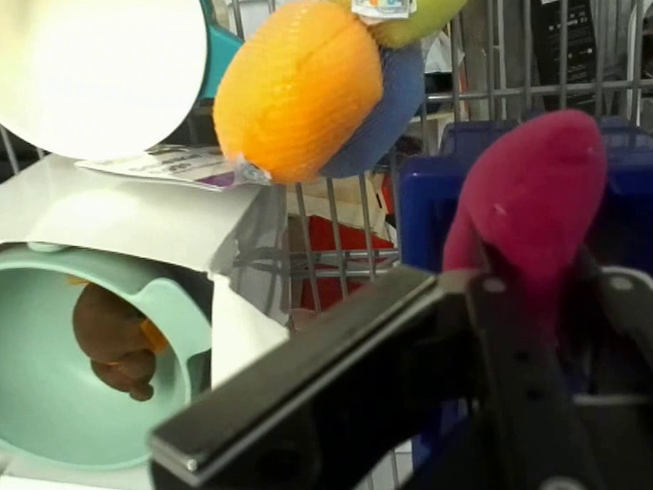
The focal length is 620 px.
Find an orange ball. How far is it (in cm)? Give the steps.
Location: (302, 88)
Endpoints: (240, 159), (356, 18)
Apparent span = √((356 - 240)² + (159 - 18)²) = 183 px
Actual span ≈ 7.5 cm
Distance = focal length · actual span / apparent span = 620 · 7.5 / 183 = 25.4 cm
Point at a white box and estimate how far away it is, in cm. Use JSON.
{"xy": [203, 231], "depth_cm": 27.6}
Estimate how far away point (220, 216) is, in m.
0.291
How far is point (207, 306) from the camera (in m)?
0.268
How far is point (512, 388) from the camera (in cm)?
9.1
